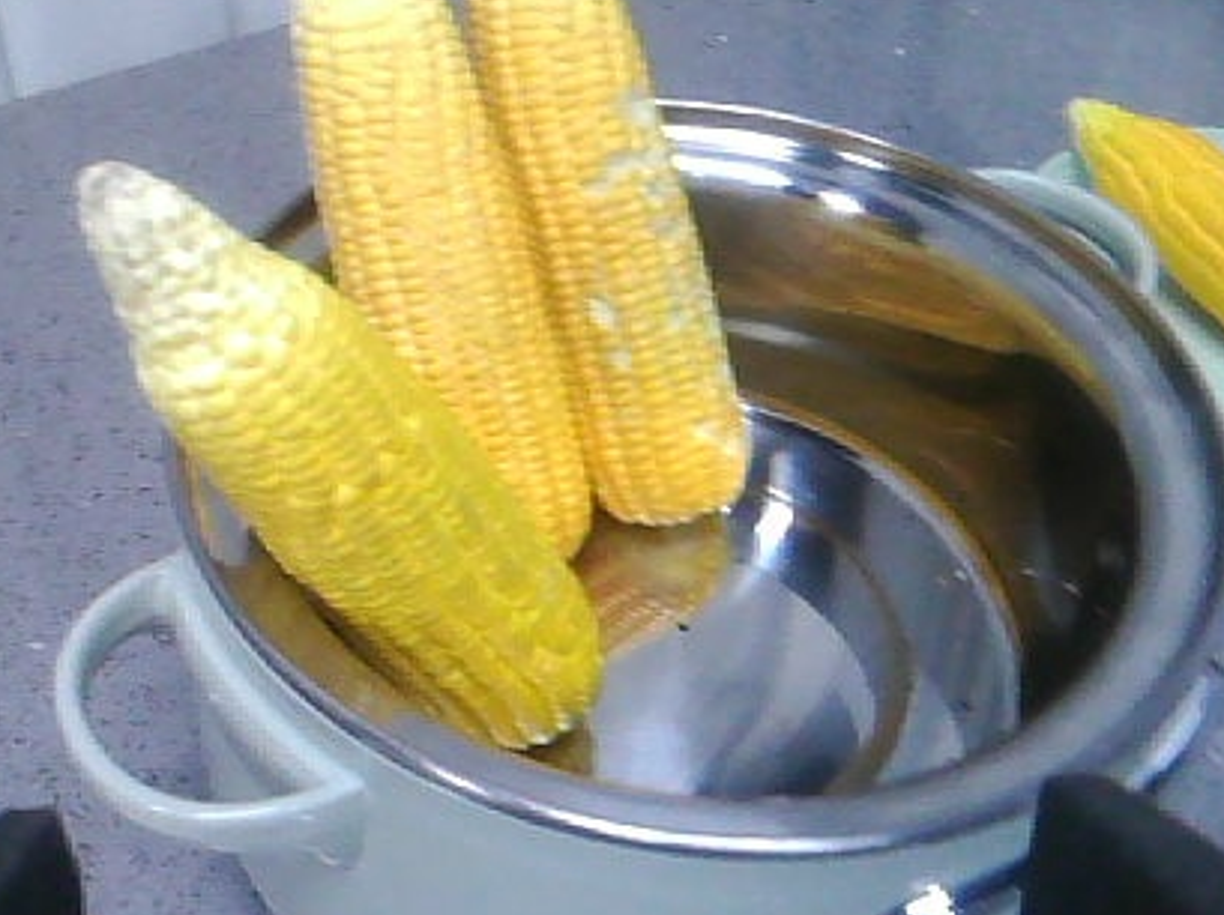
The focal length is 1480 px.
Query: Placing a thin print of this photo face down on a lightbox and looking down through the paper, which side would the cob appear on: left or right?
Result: right
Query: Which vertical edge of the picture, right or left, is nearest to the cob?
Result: left
